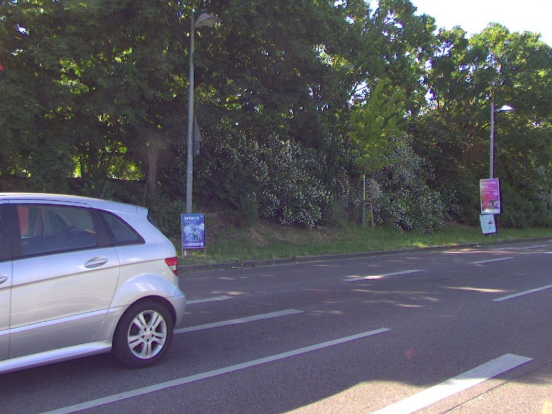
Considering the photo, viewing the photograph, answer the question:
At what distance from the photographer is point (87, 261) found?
4.34 meters

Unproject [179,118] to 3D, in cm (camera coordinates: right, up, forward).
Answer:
(-271, 238, 1427)

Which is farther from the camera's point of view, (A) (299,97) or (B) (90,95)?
(A) (299,97)

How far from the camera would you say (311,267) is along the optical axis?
13.3 meters

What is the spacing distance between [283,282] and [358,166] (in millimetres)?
16271

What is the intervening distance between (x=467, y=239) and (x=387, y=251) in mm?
6597

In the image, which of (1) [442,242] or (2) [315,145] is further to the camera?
(2) [315,145]

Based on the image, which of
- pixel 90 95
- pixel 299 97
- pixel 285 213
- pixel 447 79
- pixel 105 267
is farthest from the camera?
pixel 447 79

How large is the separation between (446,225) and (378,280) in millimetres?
16054

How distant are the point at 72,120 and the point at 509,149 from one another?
2535cm

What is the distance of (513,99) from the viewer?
1157 inches

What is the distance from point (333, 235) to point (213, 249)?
7202 millimetres

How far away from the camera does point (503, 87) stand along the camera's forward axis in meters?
31.3

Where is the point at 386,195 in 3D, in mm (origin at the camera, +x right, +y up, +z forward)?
(4807, 492, 24072)

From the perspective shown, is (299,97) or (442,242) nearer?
(299,97)

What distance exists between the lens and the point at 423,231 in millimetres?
25114

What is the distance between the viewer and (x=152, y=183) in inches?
642

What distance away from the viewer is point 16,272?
391 cm

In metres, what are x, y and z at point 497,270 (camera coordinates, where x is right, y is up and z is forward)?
(5.17, -1.46, 13.29)

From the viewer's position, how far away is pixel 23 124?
11.9 meters

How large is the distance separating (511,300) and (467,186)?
23565 mm

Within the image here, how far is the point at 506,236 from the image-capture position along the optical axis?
2625 cm

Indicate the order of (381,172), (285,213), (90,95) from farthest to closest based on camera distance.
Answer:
(381,172)
(285,213)
(90,95)
